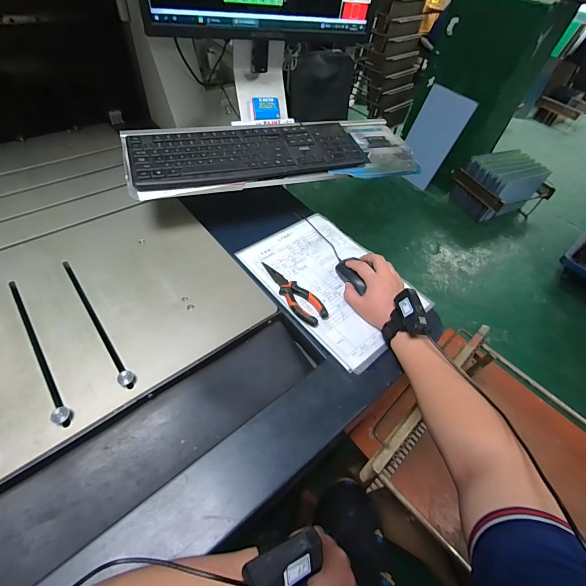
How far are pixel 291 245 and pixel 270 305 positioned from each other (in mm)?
166

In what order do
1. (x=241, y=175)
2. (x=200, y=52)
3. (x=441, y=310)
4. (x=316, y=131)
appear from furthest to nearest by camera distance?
(x=441, y=310), (x=200, y=52), (x=316, y=131), (x=241, y=175)

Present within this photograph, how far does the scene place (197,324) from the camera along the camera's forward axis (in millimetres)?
488

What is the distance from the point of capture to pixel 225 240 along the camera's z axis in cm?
62.7

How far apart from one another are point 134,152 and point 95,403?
0.41 metres

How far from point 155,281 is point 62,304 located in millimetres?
137

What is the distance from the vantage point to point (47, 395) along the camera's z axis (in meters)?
0.40

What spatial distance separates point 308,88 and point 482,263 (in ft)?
5.51

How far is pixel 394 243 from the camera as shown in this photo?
2033 mm

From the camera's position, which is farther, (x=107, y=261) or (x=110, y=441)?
(x=107, y=261)

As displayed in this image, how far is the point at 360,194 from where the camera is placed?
7.374ft

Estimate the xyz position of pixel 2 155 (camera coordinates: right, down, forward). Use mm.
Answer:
(-652, -310, 694)

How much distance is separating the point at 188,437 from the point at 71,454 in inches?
5.40

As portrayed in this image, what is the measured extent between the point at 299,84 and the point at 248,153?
1.96 m

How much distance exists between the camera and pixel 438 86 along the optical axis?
6.945 ft

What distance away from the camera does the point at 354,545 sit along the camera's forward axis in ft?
1.93

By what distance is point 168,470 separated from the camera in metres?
0.40

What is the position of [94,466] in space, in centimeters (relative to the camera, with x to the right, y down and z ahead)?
(-24.3, 21.1, 38.6)

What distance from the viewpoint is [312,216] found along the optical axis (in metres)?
0.69

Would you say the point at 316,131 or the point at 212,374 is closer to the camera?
the point at 212,374

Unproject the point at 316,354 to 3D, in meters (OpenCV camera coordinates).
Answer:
(0.038, 0.096, 0.505)

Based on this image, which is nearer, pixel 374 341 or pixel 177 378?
pixel 177 378

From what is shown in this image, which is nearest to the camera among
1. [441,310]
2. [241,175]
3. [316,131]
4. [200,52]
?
[241,175]
